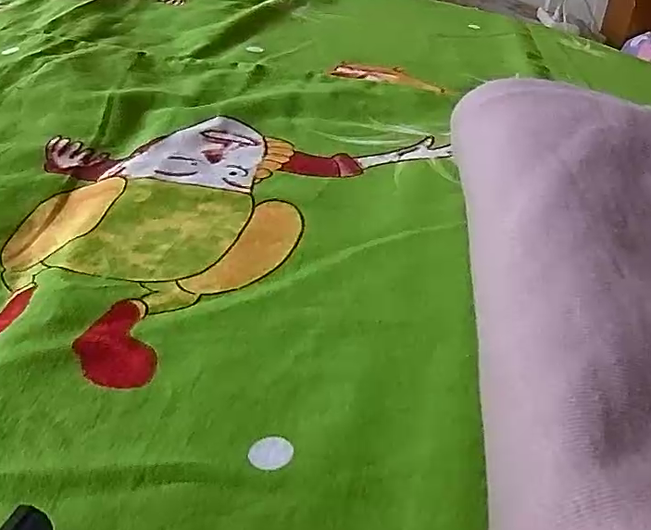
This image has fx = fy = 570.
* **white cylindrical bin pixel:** No white cylindrical bin in this image.
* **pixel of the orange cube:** No orange cube visible.
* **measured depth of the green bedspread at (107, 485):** 106 mm.
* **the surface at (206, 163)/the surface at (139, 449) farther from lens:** The surface at (206, 163).
